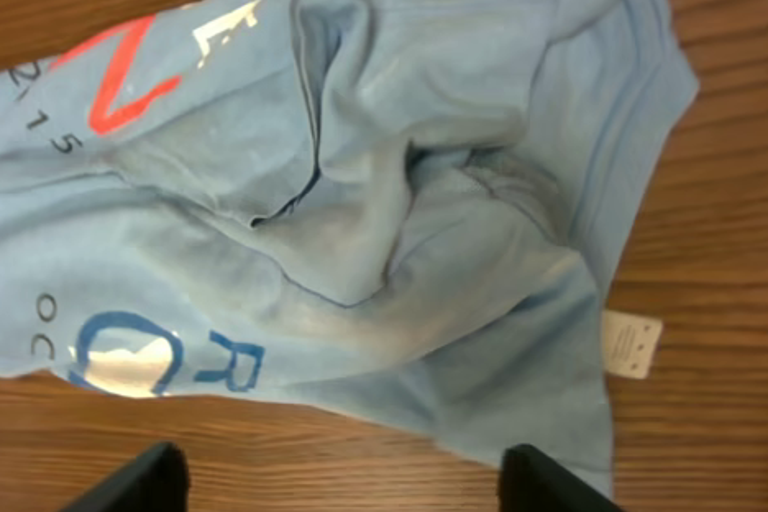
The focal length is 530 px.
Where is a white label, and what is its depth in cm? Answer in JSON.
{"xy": [632, 330], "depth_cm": 21.7}
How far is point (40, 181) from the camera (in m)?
0.26
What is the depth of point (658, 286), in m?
0.21
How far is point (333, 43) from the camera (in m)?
0.21
